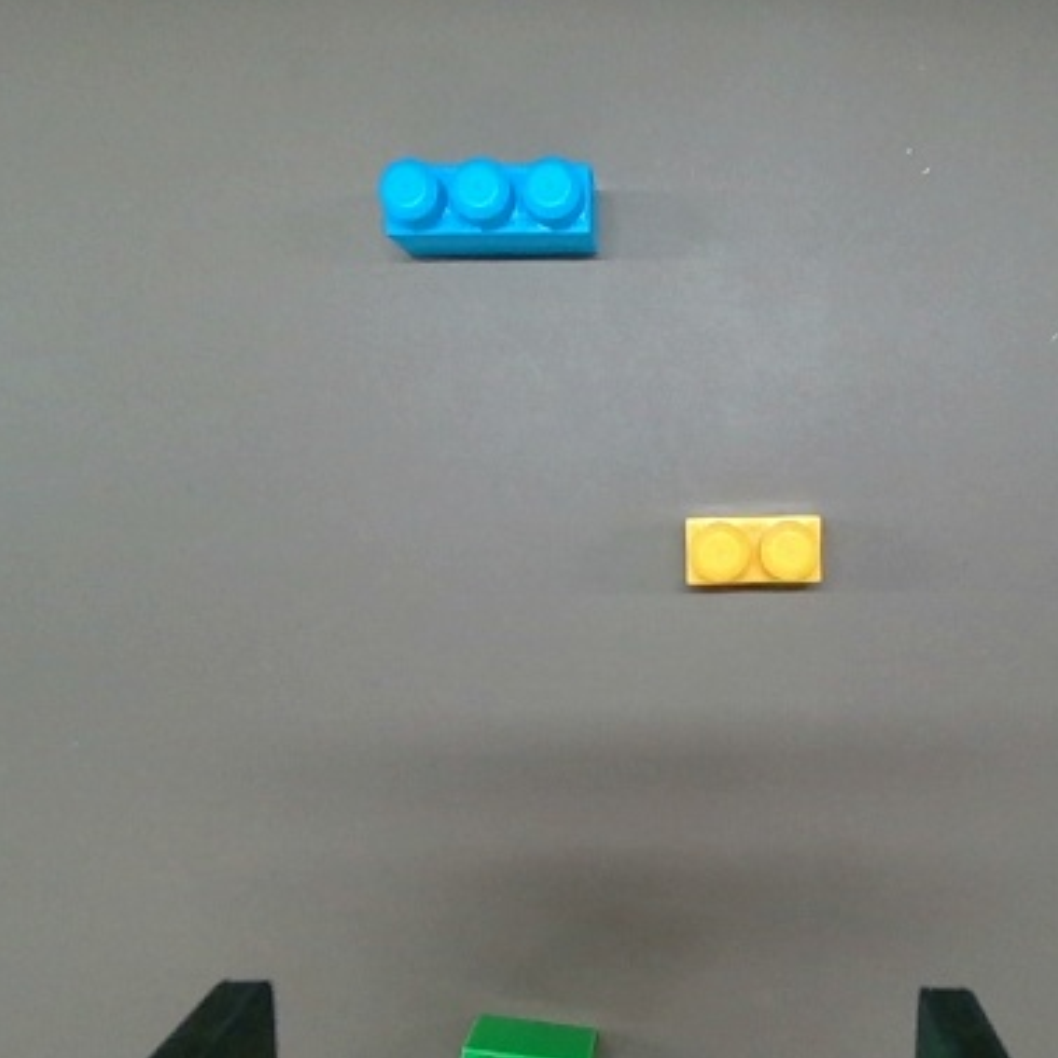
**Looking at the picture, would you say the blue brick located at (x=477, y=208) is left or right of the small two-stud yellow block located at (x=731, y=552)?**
left

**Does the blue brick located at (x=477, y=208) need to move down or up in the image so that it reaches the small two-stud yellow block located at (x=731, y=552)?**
down

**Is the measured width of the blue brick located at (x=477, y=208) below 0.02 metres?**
No.

